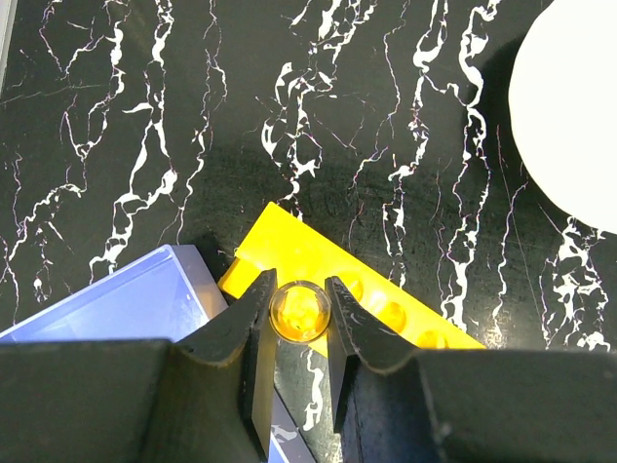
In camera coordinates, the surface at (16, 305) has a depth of three hundred millimetres.
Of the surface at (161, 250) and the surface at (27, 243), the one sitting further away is the surface at (27, 243).
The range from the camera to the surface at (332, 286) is one hundred twenty-nine millimetres.
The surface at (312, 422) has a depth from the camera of three hundred thirteen millimetres.
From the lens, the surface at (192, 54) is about three hundred twelve millimetres away.
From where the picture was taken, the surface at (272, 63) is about three hundred sixteen millimetres away.
